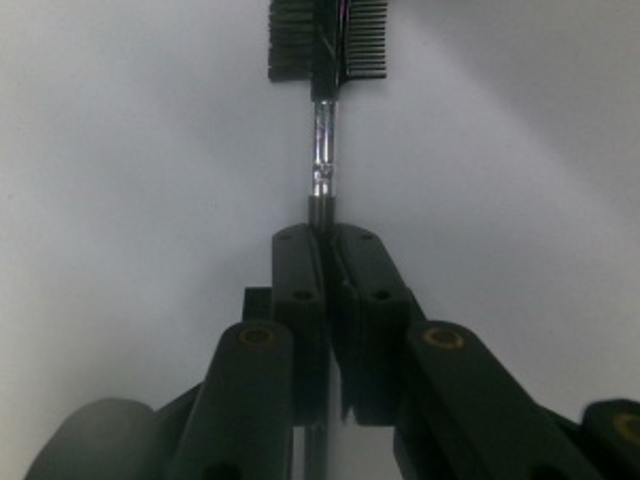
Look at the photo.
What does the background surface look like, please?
A plain, pale grey-white surface.
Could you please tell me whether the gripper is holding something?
Yes, it is.
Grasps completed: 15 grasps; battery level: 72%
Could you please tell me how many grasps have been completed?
15 grasps
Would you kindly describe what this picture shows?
A dark robotic gripper is holding a slim tool with a shiny metal section and a black head that has bristles on one side and comb teeth on the other, against a pale background.
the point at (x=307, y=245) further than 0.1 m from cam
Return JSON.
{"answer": false}
